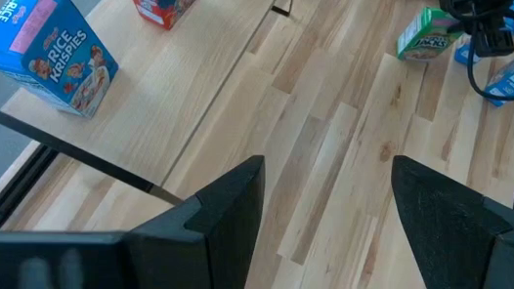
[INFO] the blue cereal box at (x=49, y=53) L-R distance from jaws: left 233 mm
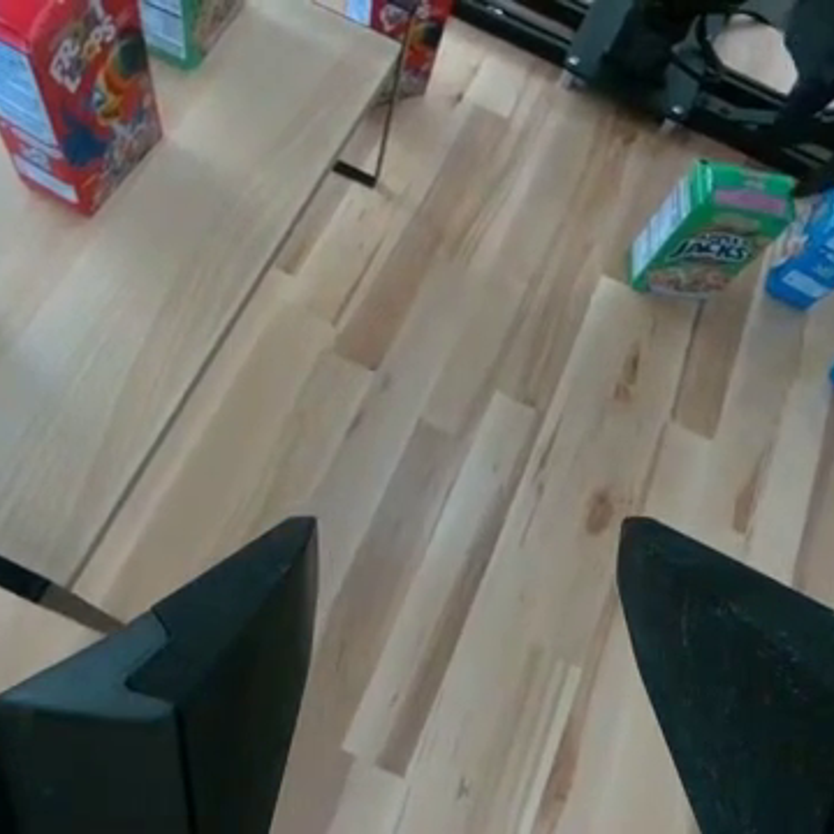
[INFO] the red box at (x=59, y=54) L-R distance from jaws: left 163 mm
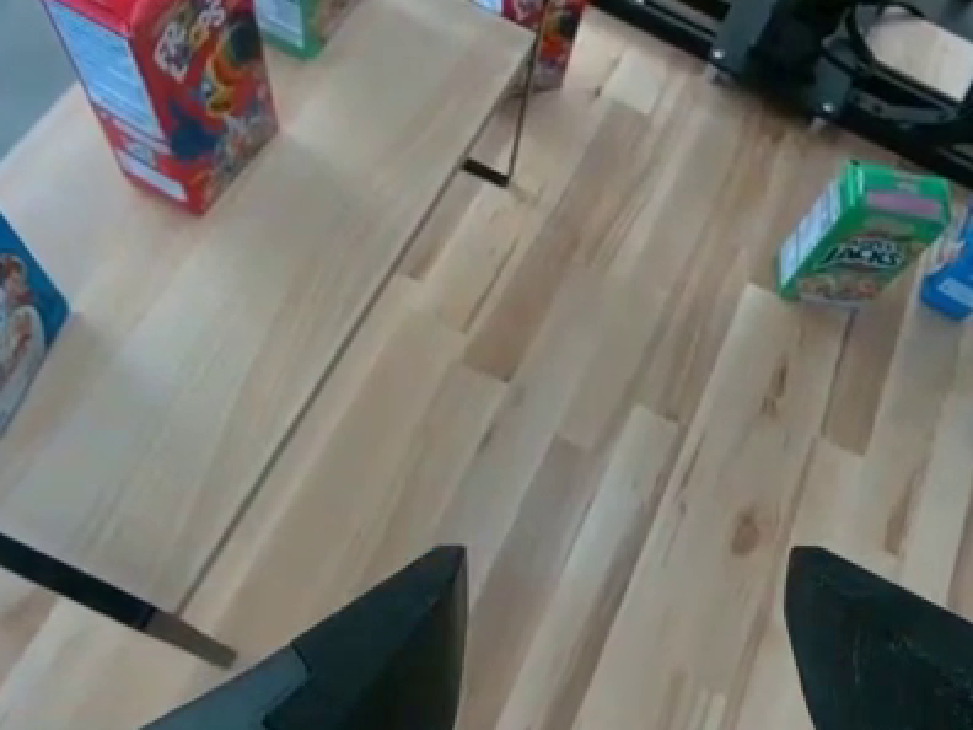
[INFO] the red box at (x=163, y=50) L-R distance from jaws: left 174 mm
